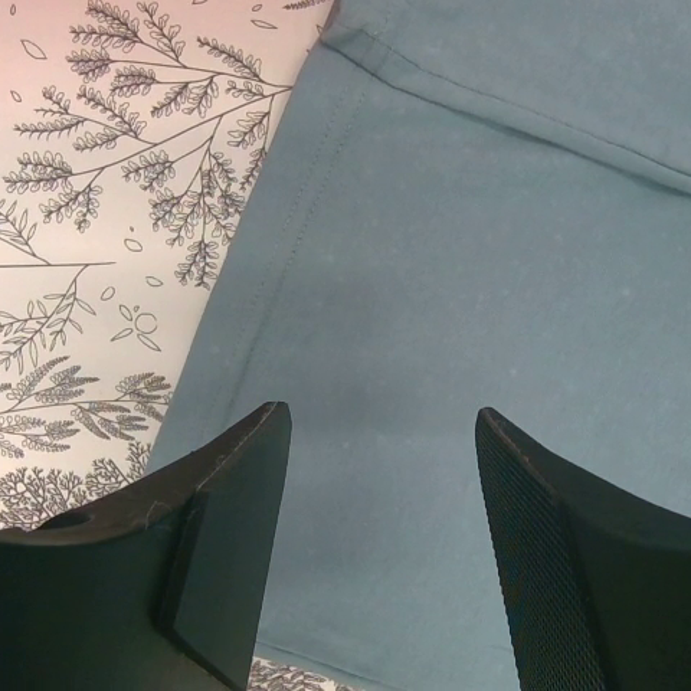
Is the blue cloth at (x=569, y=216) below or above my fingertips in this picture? The blue cloth at (x=569, y=216) appears above the fingertips in the picture.
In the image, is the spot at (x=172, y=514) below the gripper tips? Yes.
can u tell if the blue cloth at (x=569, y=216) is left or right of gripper It's right for the blue cloth at (x=569, y=216).
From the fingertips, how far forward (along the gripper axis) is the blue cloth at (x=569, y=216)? 9.1 cm from the fingertips.
